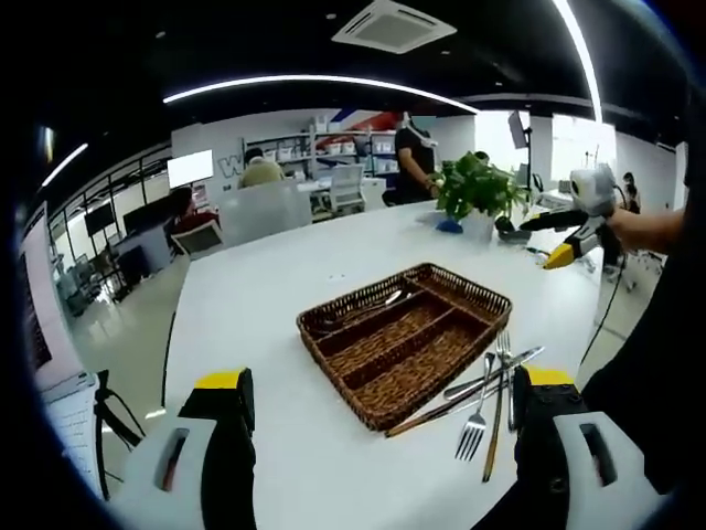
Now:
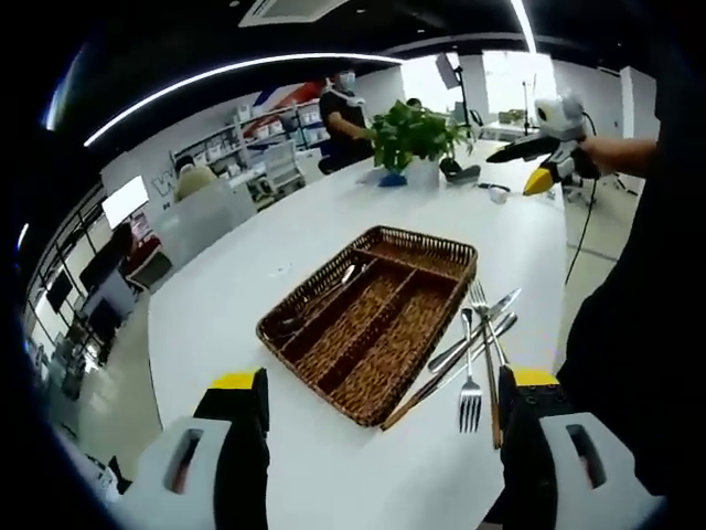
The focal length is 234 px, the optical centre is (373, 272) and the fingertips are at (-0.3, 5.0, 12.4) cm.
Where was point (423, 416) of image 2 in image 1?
[428, 435]
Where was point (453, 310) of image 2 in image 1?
[479, 351]
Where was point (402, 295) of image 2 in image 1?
[437, 326]
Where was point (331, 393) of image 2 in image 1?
[352, 390]
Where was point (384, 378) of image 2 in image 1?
[402, 392]
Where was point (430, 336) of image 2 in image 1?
[453, 365]
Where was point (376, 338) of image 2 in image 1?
[404, 357]
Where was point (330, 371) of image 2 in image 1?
[354, 373]
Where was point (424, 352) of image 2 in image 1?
[443, 379]
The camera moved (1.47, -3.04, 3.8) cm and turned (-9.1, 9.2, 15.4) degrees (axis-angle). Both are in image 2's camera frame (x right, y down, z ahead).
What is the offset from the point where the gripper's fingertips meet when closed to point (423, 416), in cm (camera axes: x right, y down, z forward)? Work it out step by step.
Match in image 1: (428, 435)
Lens distortion: too large to triangulate
Estimated depth ≈ 24.5 cm
Right of the camera ≈ 6.3 cm
Down from the camera ≈ 17.9 cm
Offset = (right, down, depth) - fingertips = (6.3, 17.9, 24.5) - (-0.3, 5.0, 12.4) = (6.6, 12.9, 12.1) cm
Between the fingers? no
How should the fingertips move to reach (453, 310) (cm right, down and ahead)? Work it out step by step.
Match in image 1: (479, 351)
Lens distortion: too large to triangulate
Estimated depth ≈ 34.8 cm
Right of the camera ≈ 12.6 cm
Down from the camera ≈ 6.0 cm
Offset = (right, down, depth) - fingertips = (12.6, 6.0, 34.8) - (-0.3, 5.0, 12.4) = (12.9, 1.0, 22.4) cm
Between the fingers? no
